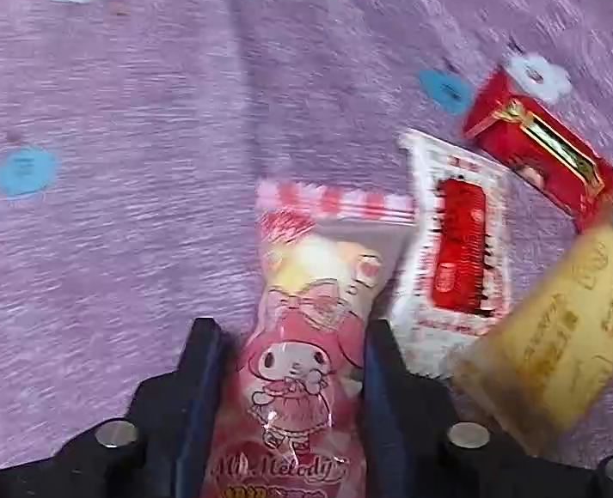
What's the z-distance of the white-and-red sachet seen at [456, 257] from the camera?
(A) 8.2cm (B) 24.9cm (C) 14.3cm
C
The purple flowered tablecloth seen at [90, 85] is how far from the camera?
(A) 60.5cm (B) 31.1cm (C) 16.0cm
C
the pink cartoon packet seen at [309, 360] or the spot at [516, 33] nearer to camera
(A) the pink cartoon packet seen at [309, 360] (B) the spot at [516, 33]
A
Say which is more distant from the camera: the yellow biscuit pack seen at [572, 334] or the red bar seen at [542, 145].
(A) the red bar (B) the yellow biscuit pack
A
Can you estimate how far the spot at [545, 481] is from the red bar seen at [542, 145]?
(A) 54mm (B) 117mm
B
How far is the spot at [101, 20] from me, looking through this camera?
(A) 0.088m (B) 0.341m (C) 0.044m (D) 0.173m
D
